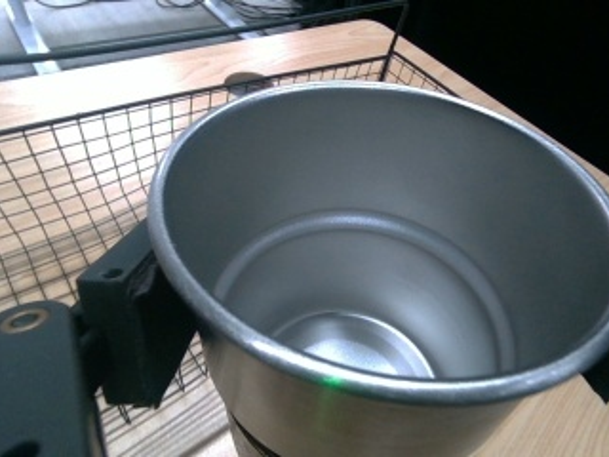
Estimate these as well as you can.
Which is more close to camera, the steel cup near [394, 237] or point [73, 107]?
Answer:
steel cup near [394, 237]
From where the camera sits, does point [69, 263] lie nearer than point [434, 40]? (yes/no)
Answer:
yes
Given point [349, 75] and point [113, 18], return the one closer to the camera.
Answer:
point [349, 75]
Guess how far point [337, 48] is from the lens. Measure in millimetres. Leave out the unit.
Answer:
495
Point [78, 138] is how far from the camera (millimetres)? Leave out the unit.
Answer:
343
